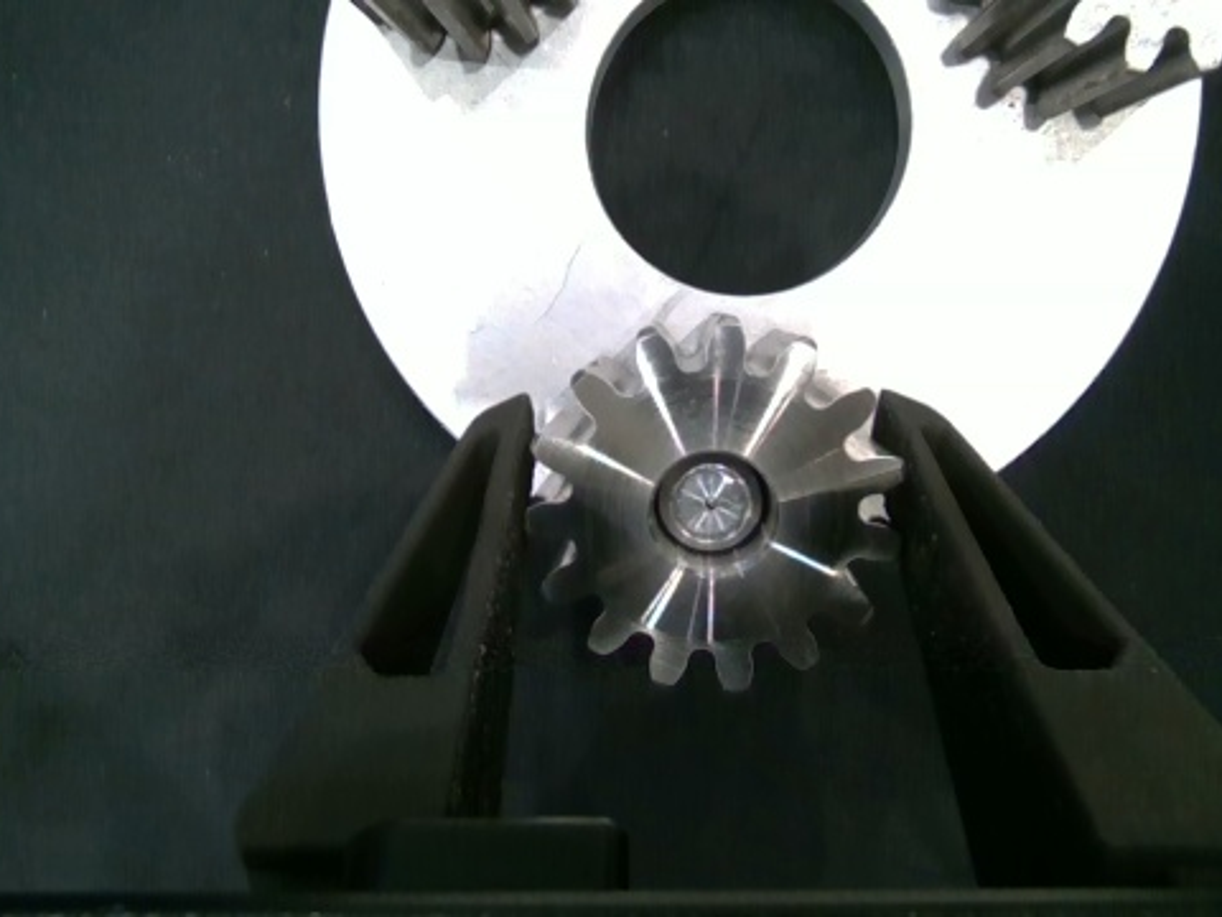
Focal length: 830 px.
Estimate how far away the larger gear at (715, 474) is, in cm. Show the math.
Physical size ~ 4.6 cm
Edges: (683, 670), (740, 325)
Size in the image = sqrt((740 - 683)**2 + (670 - 325)**2) = 350 px
Depth = focal length * physical size / size in the image = 830 * 4.6 / 350 = 10.9 cm
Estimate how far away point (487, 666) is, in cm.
8.2
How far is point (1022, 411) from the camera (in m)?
0.133
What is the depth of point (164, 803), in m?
0.164
